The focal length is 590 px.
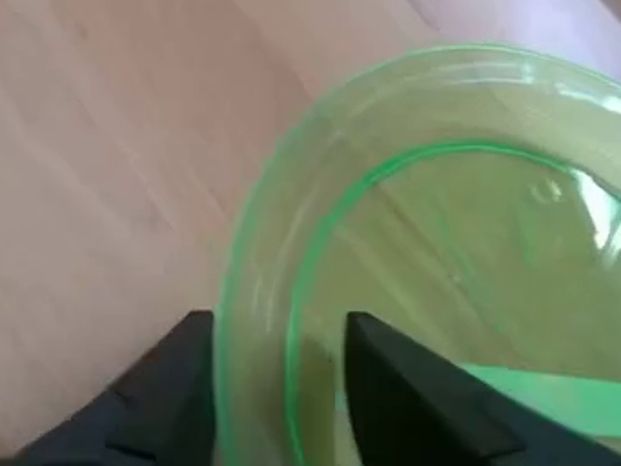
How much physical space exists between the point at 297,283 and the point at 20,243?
0.05 m

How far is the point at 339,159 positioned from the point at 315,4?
0.143 ft

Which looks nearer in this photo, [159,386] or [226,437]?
[159,386]

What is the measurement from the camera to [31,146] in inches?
4.10

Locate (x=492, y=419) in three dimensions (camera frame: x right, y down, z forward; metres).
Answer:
(0.020, 0.021, 0.069)

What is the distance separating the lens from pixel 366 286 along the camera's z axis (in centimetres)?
12.2

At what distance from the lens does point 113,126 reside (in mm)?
112

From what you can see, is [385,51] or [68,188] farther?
[385,51]

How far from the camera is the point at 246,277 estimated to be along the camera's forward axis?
111 millimetres

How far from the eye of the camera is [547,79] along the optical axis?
0.551 feet

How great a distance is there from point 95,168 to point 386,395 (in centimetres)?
6.7

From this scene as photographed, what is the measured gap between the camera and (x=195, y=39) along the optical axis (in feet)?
0.42

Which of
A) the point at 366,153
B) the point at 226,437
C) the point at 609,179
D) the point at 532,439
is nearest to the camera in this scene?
the point at 532,439

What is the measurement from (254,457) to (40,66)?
3.35 inches

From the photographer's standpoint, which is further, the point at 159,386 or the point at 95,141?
the point at 95,141

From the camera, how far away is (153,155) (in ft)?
0.37

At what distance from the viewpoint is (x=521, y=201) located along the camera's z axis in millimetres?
148

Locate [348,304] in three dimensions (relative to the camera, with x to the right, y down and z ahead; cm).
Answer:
(0.7, 1.4, 11.9)

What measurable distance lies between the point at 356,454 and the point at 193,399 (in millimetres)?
43

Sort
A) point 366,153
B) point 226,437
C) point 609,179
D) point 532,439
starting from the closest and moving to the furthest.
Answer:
1. point 532,439
2. point 226,437
3. point 366,153
4. point 609,179

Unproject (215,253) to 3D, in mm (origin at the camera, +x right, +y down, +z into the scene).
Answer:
(-18, 4, 110)

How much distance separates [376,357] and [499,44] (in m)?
0.11

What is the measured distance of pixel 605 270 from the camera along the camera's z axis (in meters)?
0.15
